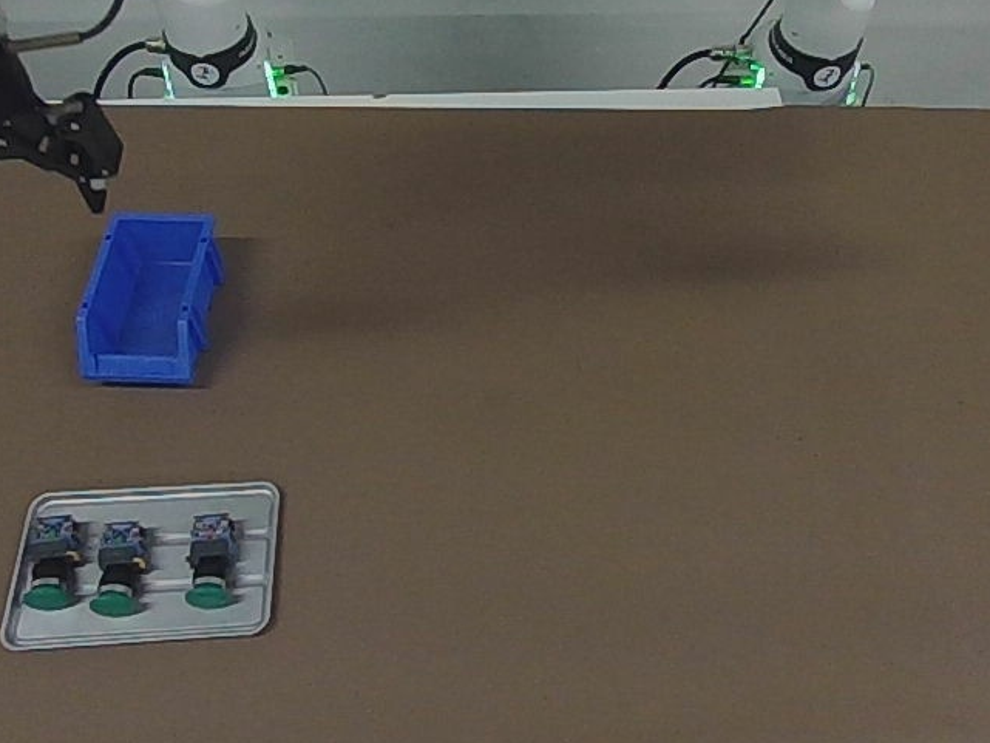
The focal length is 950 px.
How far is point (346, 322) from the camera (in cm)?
104.7
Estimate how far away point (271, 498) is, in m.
0.922
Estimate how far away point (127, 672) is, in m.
0.829
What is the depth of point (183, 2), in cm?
119.4
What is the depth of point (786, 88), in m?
1.328
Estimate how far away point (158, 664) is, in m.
0.834
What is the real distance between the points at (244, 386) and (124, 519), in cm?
17.4
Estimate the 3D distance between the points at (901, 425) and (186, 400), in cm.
74.0
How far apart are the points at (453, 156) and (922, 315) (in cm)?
58.3
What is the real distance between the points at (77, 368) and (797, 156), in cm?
87.7
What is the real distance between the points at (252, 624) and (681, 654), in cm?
38.4
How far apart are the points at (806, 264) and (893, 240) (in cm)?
11.4
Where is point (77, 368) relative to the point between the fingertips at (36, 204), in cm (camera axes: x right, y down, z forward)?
-9.6, 14.4, 27.9
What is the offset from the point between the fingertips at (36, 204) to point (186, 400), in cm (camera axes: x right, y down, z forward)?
1.6, 17.8, 28.0
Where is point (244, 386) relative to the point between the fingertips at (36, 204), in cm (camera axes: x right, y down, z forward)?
7.4, 16.5, 29.0
